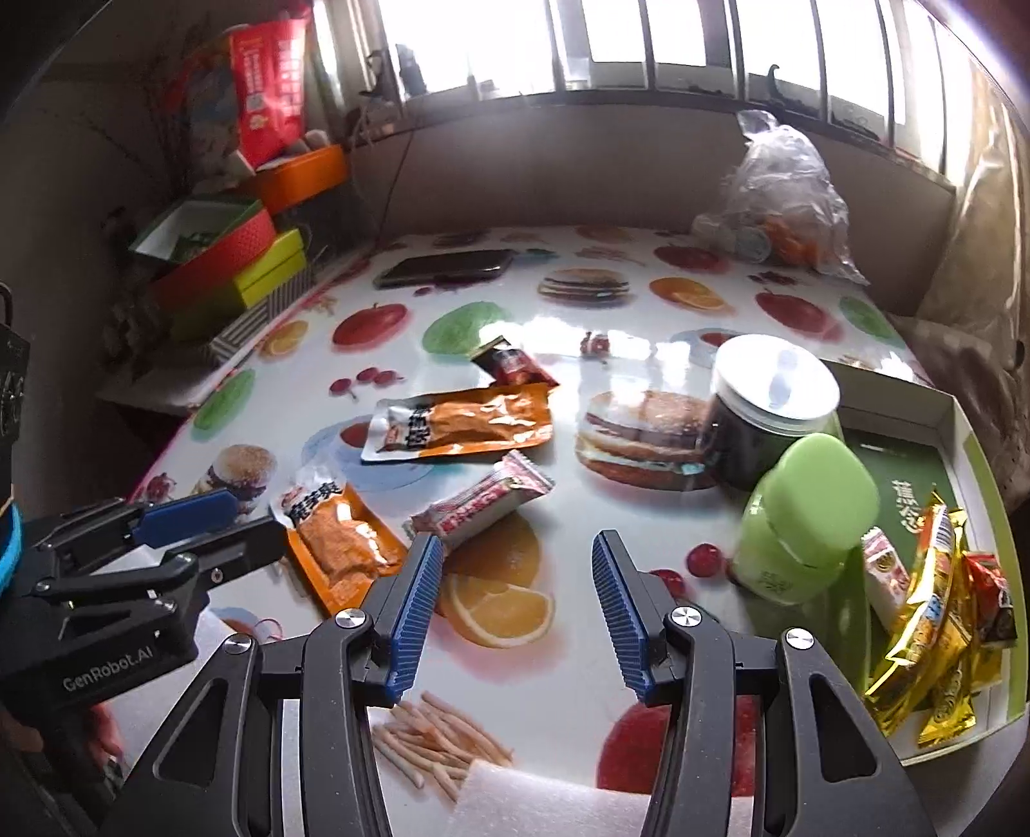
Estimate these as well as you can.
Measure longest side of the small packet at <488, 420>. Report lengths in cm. Maybe 12.0 cm.
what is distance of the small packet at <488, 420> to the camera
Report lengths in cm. The camera is 24.3 cm from the small packet at <488, 420>.
